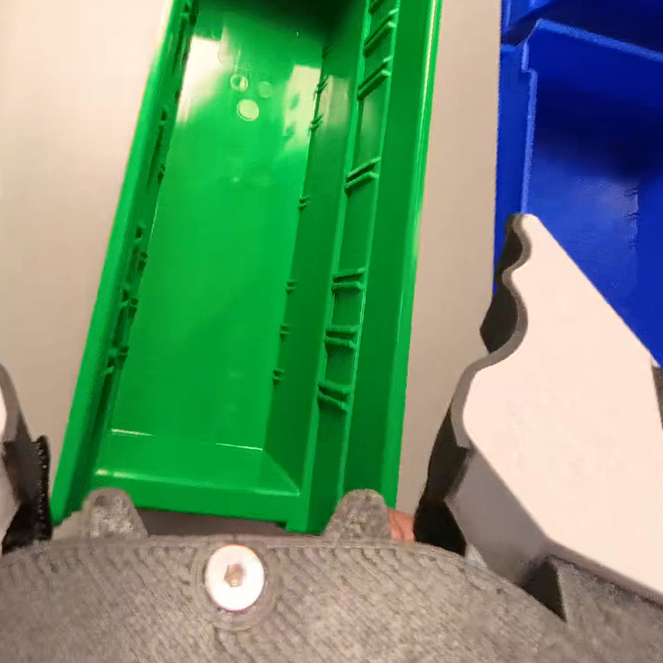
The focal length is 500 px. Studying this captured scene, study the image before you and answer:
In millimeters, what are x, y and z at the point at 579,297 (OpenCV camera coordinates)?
(46, -9, 107)

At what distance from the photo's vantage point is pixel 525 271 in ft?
0.364

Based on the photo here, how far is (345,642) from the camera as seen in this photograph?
54 millimetres

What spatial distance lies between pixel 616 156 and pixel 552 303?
0.444 metres

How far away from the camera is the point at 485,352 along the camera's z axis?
1.038 ft

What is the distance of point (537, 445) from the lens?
8.0 centimetres

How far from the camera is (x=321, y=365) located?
22.4cm

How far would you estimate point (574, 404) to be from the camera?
8.6 cm

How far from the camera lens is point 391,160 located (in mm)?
197

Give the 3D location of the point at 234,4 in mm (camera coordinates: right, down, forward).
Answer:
(-54, -187, 248)

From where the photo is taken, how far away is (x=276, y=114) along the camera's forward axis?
0.261 metres

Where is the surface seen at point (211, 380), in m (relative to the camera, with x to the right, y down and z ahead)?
(-0.063, 0.022, 0.254)

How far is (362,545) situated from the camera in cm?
6.0
